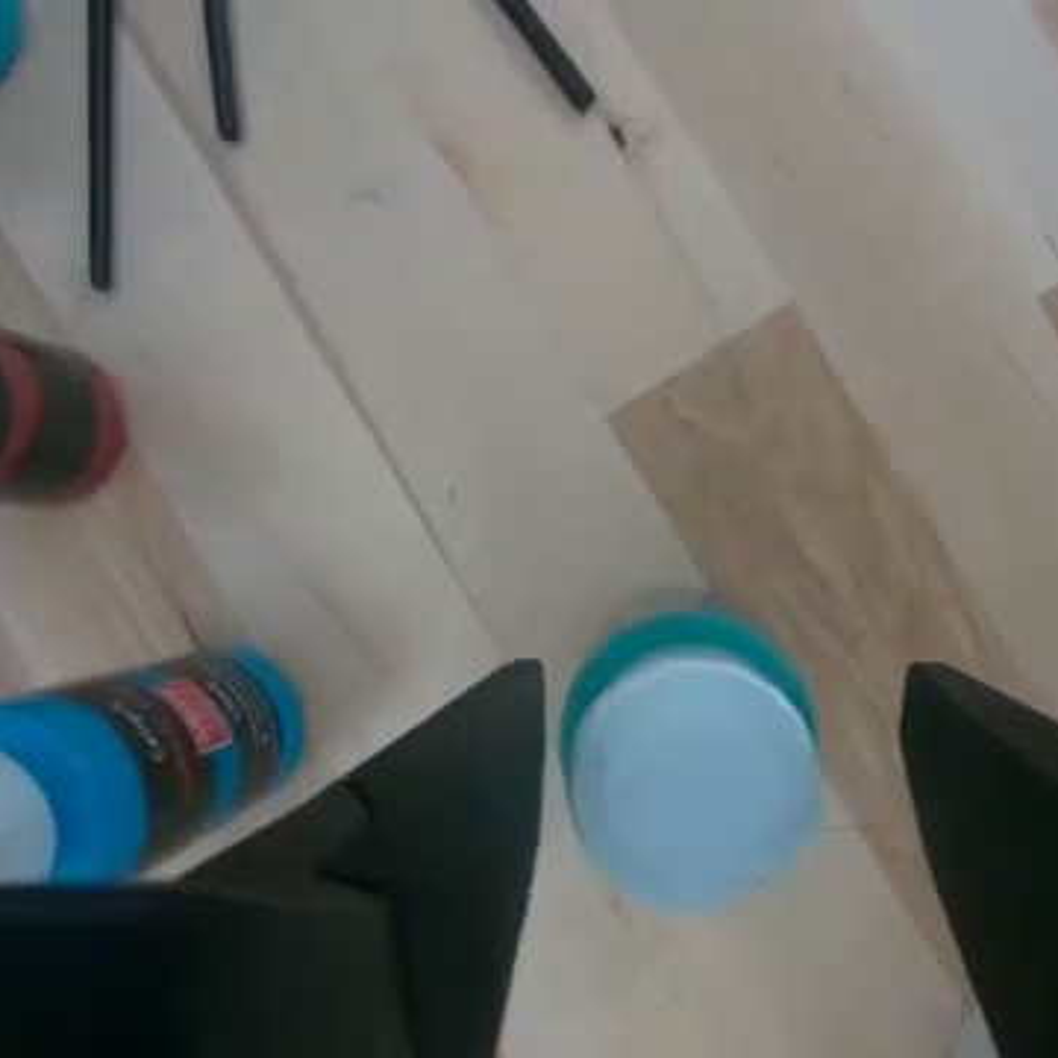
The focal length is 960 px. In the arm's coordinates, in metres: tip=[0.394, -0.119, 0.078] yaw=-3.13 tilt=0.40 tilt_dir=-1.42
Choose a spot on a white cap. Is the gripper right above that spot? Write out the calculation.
White cap: pixel (692, 771)
Where the gripper would land: (750, 704)
Gap right in the picture ≈ -0.006 m
Gap up in the picture ≈ -0.006 m
Picture right, in the arm's axes = (cos(yaw), sin(yaw)) = (cos(-3.13), sin(-3.13)) = (-1.000, -0.012)
Picture up, in the arm's axes = (-sin(yaw), cos(yaw)) = (0.012, -1.000)
Move = gap right * picture right + gap up * picture up = -0.006 * (-1.000, -0.012) + (-0.006) * (0.012, -1.000) = (0.006, 0.006) m
Target = tip + move = (0.394, -0.119) + (0.006, 0.006) = (0.400, -0.113) m
Length of the move = sqrt(0.006^2 + 0.006^2) = 0.008 m
Lined up (within 0.02 m)? 0.008 < 0.02, so yes
